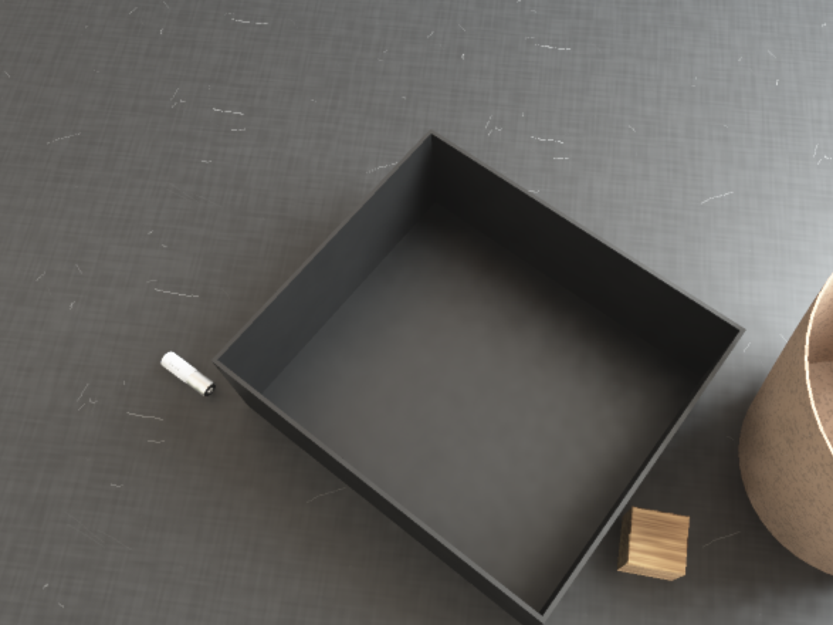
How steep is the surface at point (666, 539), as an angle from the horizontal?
0 deg
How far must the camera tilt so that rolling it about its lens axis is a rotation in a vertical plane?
65 deg
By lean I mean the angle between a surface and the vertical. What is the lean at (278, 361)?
1 deg
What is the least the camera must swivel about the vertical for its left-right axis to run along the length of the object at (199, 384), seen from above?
37 deg
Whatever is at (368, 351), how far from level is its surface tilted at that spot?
0 deg
